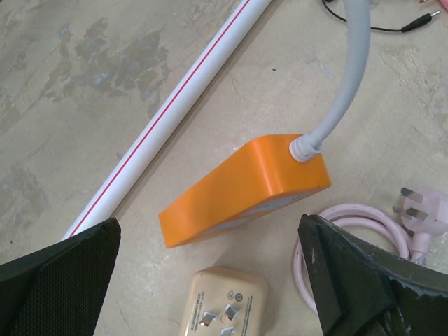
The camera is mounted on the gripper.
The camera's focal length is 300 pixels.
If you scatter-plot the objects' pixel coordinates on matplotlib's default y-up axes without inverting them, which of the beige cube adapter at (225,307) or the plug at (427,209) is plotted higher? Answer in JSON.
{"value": "the beige cube adapter"}
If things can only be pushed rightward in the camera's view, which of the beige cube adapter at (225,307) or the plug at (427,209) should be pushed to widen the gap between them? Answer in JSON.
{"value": "the plug"}
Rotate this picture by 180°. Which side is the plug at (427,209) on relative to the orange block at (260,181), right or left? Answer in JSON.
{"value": "left"}
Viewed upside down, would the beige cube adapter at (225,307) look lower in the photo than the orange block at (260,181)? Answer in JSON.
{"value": "no"}
